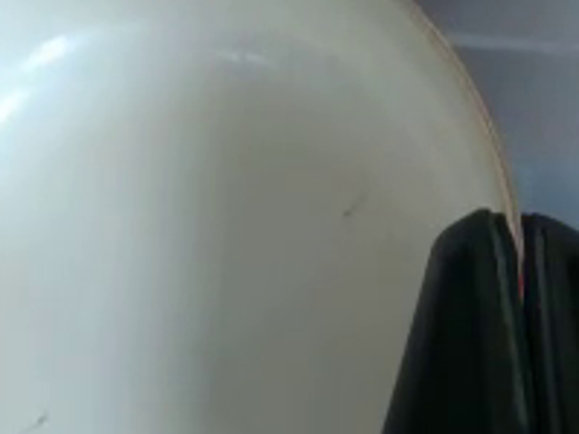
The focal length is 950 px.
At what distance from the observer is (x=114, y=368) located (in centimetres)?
18.6

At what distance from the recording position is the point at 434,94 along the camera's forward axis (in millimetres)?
156

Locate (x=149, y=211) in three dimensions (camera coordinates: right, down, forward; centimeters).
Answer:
(-2.6, -0.1, 18.9)

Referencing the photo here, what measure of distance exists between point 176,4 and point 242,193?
0.037m

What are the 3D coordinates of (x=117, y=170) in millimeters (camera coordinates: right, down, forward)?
(-32, -9, 192)

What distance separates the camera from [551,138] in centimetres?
86.8

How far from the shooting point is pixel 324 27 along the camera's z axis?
172 mm

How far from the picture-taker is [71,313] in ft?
0.625

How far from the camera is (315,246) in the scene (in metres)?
0.175

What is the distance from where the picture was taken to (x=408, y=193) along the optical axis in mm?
165

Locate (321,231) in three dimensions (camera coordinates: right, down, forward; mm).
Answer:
(7, 3, 175)

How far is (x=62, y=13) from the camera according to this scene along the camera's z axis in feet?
0.631

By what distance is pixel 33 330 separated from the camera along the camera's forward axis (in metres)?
0.192

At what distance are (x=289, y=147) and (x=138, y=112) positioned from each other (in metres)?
0.032
